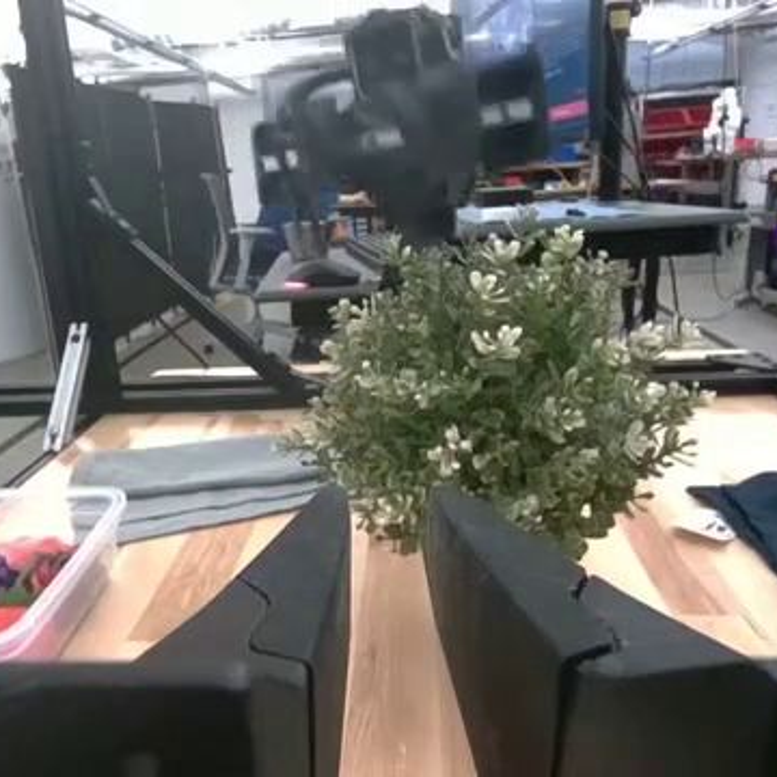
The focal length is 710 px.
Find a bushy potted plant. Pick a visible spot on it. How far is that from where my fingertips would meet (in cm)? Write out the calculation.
Where the fingertips would meet: at (389, 514), depth ≈ 10.9 cm
Bushy potted plant: at (493, 389), depth ≈ 29.4 cm
Forward = object depth - fingertip depth = 29.4 - 10.9 = 18.5 cm
Right of the fingertips ≈ 6.1 cm
Down from the fingertips ≈ -2.1 cm
Distance = √(forward² + right² + down²) = √(18.5² + 6.1² + (-2.1)²) = 19.6 cm
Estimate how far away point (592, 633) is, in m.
0.062
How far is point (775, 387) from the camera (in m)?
0.713
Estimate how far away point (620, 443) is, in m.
0.285
